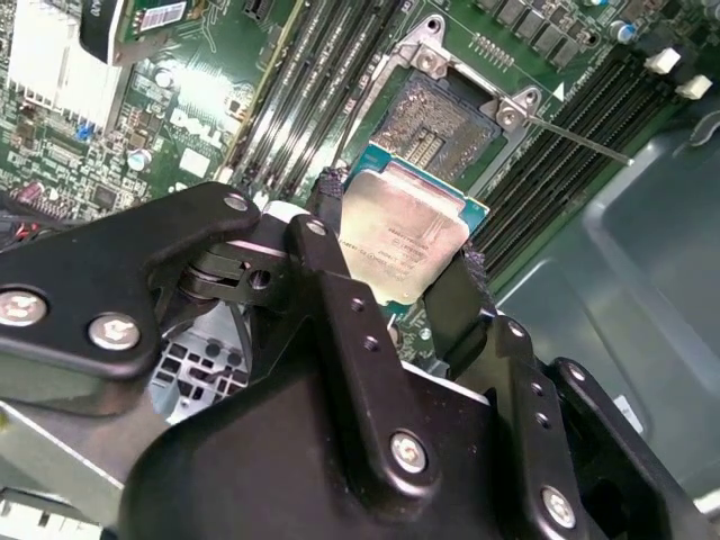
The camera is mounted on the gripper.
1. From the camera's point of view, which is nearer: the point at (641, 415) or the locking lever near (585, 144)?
the point at (641, 415)
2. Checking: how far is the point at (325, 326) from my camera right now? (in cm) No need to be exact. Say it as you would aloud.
eight centimetres
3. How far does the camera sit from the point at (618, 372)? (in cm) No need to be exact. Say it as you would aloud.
eighteen centimetres
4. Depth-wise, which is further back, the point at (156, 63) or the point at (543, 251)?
the point at (543, 251)
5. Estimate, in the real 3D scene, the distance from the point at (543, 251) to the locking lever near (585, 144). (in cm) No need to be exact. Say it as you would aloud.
six centimetres
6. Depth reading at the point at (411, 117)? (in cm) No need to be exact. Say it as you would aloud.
twenty-one centimetres
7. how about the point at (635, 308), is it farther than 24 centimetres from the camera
no
